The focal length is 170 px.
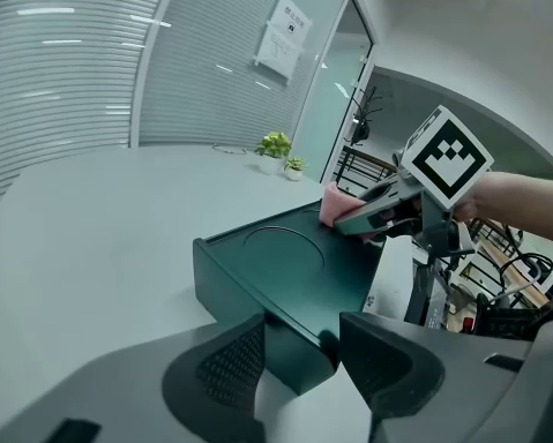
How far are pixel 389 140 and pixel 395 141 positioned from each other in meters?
0.120

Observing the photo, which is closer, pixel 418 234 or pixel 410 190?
pixel 410 190

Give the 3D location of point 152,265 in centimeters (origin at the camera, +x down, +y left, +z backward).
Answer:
(4.9, 14.3, -18.0)

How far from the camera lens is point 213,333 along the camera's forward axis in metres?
0.063

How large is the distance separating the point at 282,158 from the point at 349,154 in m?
1.877

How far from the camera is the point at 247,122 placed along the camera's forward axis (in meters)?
0.952

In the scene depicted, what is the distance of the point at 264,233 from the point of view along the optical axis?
17.8 cm

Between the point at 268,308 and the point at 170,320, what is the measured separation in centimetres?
10.6

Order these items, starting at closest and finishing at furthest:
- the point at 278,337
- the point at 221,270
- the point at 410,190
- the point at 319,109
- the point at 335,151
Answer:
the point at 278,337 → the point at 221,270 → the point at 410,190 → the point at 319,109 → the point at 335,151

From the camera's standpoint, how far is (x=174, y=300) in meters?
0.152

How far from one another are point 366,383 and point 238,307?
0.091 meters

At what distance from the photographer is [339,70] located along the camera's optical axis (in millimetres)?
1315

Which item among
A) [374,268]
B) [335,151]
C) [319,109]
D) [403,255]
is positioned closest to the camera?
[374,268]

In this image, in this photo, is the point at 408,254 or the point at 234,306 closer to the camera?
the point at 234,306

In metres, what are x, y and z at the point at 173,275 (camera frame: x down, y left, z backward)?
(0.058, 0.115, -0.178)

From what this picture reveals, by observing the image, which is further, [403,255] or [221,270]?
[403,255]

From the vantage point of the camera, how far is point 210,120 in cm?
79.1

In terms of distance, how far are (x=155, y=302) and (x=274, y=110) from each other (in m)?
1.192

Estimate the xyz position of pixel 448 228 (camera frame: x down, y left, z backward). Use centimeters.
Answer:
(0.5, -17.0, -12.5)

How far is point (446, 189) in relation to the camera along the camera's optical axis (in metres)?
0.108

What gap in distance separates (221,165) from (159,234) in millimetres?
417

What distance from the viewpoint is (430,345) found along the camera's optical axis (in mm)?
35

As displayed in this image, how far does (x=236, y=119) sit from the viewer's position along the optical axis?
0.886m
